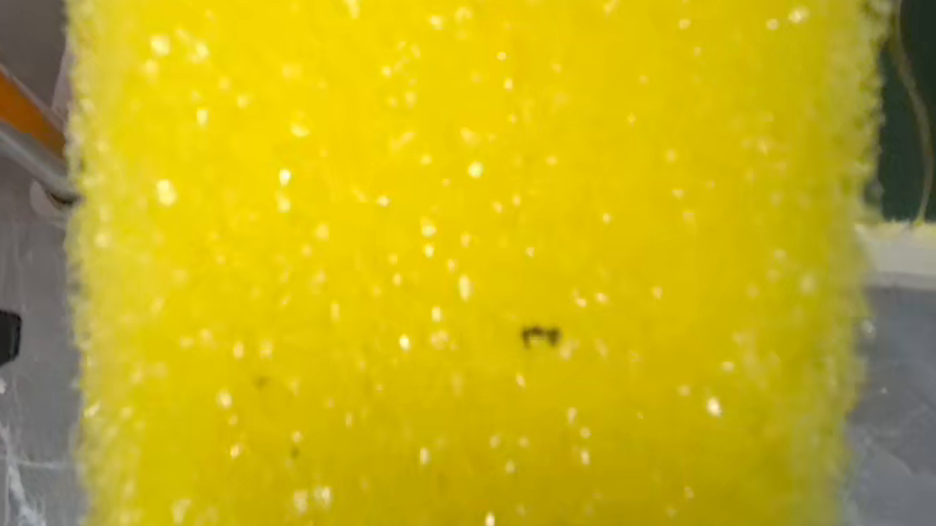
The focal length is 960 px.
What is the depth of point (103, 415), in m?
0.088
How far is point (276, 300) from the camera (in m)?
0.086
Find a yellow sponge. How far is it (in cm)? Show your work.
Pixel: (479, 199)
Edge pixels: (80, 381), (856, 381)
Span in pixels = 856 - 80 = 776 px
Real span ≈ 7.1 cm
Depth = focal length · real span / span in pixels = 960 · 7.1 / 776 = 8.8 cm
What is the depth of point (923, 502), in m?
0.427
